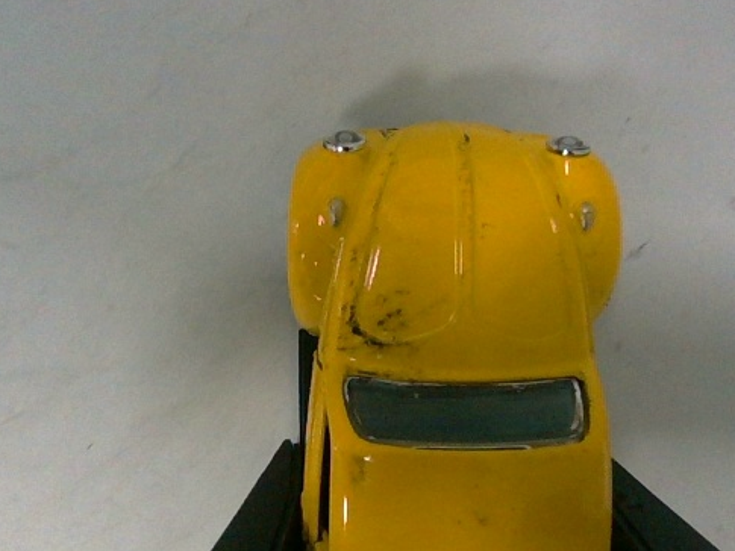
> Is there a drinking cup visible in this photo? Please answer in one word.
No
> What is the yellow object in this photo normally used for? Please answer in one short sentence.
It is a toy car, which is normally used for play or display.
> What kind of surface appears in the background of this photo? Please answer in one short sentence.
The background is a plain, light grey surface with a few small marks.
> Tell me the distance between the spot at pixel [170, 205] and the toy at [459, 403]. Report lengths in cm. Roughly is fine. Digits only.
6
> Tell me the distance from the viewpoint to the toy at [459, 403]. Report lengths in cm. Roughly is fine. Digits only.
7
